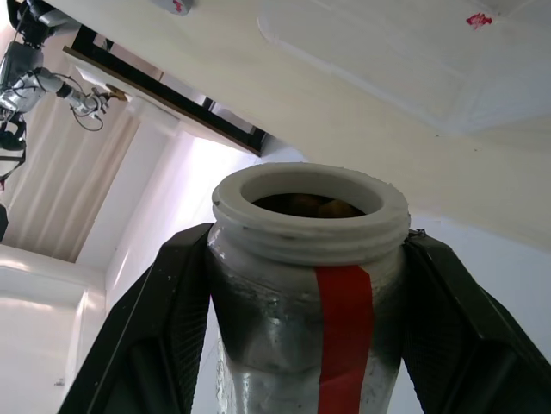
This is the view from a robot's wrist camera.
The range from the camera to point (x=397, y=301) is 3 inches.
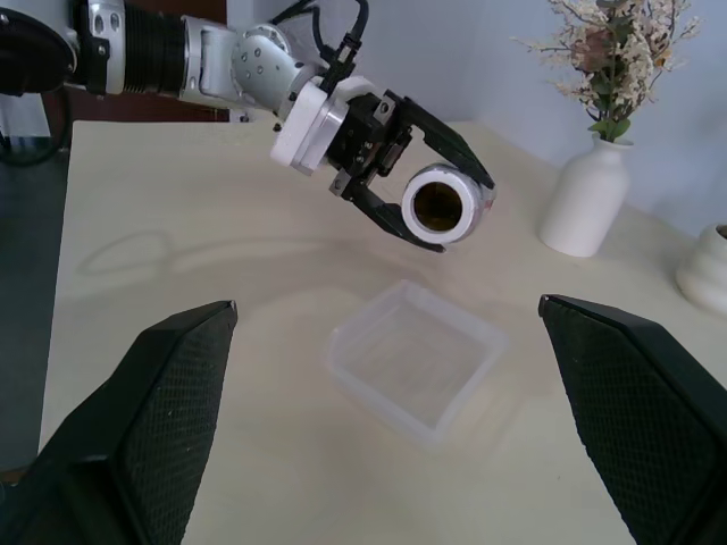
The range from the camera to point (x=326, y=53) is 12 inches.
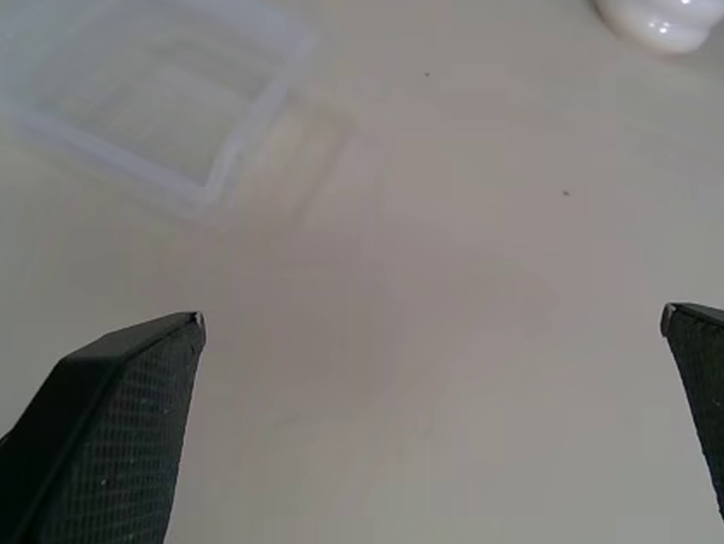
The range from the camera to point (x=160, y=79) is 13 inches.
